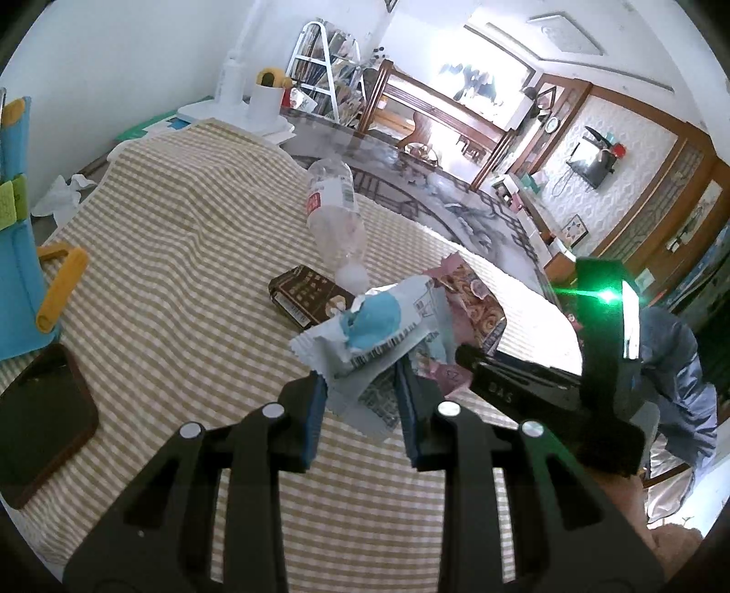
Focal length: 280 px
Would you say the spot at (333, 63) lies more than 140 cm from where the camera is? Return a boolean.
false
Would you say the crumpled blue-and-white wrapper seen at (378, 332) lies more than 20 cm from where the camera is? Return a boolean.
false
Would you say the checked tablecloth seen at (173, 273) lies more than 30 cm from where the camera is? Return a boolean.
false
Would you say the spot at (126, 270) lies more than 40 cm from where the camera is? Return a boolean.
false
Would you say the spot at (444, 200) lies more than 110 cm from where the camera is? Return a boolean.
false
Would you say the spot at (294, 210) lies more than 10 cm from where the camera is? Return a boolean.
true
